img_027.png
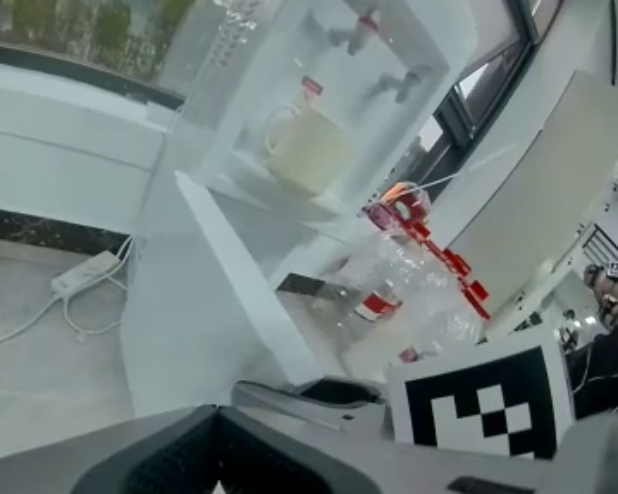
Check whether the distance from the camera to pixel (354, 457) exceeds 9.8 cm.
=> no
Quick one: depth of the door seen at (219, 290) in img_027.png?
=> approximately 21.5 cm
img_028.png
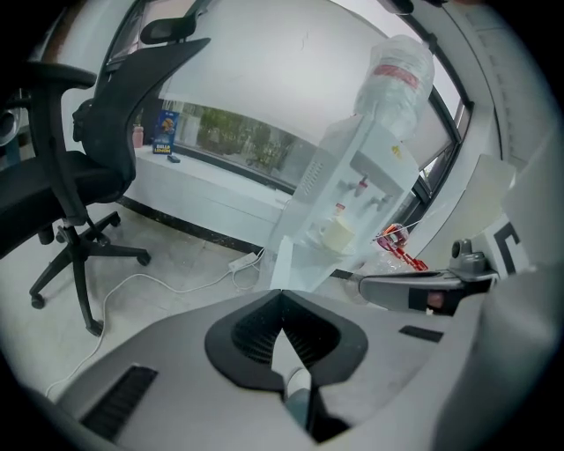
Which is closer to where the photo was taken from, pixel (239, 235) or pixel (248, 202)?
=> pixel (248, 202)
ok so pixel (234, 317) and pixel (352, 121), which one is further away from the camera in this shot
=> pixel (352, 121)
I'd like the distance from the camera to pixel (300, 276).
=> approximately 77.3 cm
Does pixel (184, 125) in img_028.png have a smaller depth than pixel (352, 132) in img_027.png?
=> no
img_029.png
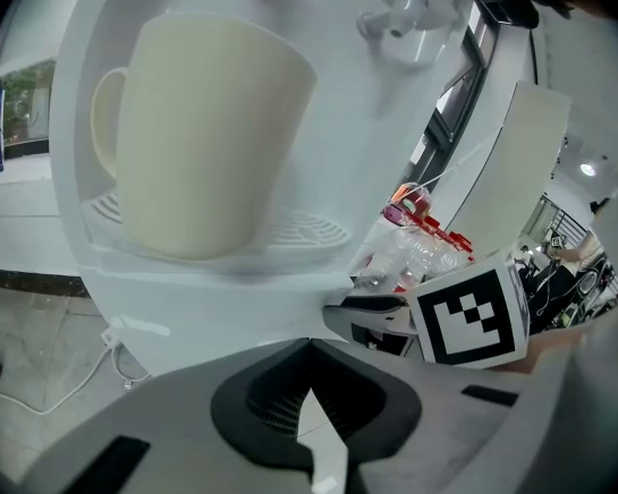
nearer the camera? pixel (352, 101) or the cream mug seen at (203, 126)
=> the cream mug seen at (203, 126)
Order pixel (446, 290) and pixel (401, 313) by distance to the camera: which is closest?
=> pixel (446, 290)
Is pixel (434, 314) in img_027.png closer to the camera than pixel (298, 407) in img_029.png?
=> no
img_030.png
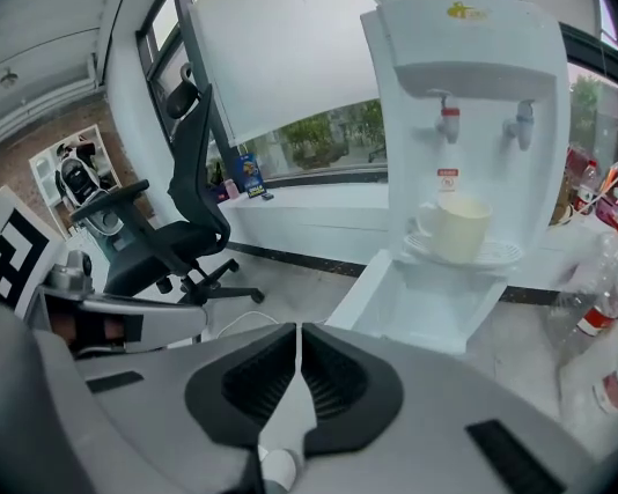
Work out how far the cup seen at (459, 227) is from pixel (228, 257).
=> approximately 140.7 cm
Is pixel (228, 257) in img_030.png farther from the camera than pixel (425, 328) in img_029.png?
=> yes
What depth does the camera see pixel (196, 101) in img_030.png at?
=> approximately 51.2 cm
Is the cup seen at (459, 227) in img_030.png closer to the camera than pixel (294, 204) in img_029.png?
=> no
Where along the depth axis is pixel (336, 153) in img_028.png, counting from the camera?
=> approximately 34.2 cm
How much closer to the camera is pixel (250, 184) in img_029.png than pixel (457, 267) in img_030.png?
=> 21.7 cm
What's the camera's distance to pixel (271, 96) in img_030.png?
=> approximately 80.6 cm
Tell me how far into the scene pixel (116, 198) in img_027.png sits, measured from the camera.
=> approximately 49.7 cm
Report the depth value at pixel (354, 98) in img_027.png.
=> approximately 38.1 cm
